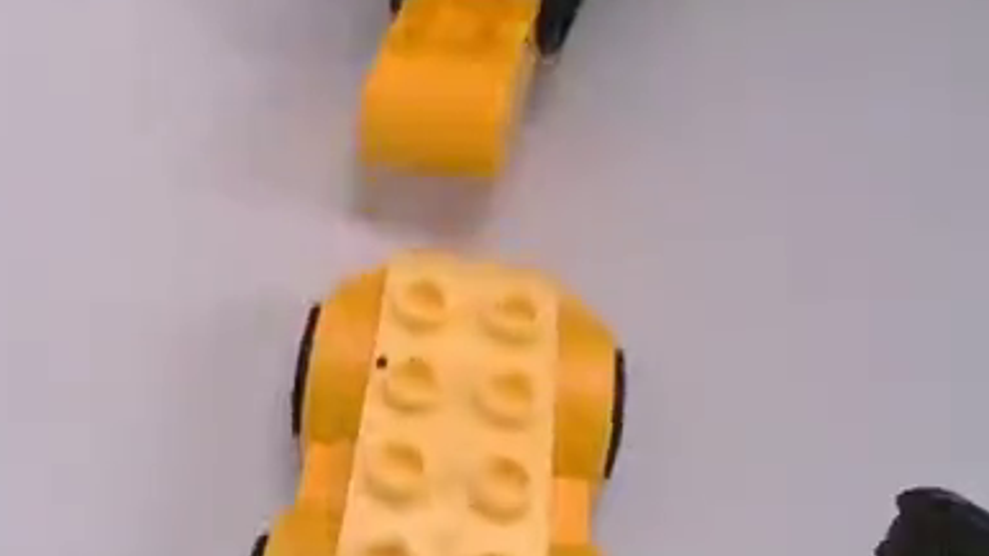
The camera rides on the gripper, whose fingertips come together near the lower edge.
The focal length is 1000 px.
fingertip-to-yellow block at (447, 80) distance:
0.14 meters.
